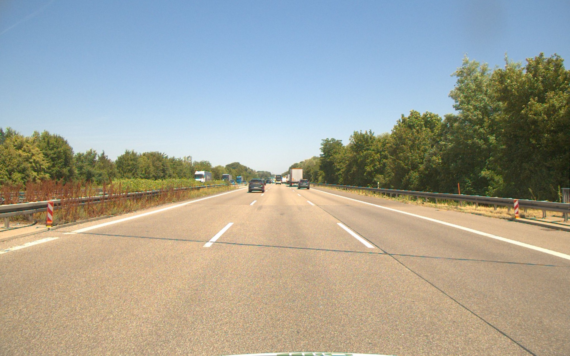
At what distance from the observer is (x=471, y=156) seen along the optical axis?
111 ft

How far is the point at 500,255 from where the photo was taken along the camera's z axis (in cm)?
969

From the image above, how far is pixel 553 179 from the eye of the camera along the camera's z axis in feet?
74.3

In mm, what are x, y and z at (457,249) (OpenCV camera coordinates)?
(3632, 1540, 10378)

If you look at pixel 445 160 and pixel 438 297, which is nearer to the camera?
pixel 438 297

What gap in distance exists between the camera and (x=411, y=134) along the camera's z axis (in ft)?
162

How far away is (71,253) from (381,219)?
1130 cm

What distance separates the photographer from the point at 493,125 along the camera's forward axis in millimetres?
32947

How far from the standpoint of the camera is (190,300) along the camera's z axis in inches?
231

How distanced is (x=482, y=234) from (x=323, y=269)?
7.02 meters

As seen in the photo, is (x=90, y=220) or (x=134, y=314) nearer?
(x=134, y=314)

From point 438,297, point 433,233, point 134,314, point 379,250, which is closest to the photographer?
point 134,314

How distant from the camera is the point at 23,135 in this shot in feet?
201

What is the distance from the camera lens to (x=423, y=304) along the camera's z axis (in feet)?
19.2

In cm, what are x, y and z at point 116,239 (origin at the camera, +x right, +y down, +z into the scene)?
(-412, 147, 1138)

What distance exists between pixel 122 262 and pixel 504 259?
23.2ft

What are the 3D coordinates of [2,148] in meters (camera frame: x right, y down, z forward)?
(-34.40, -3.00, 57.43)

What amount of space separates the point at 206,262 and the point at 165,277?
1506mm

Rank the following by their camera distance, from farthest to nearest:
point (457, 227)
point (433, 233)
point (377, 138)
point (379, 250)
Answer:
point (377, 138) → point (457, 227) → point (433, 233) → point (379, 250)

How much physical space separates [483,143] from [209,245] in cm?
2583

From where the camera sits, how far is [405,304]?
583 centimetres

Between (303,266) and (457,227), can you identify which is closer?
(303,266)

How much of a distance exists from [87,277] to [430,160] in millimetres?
38075
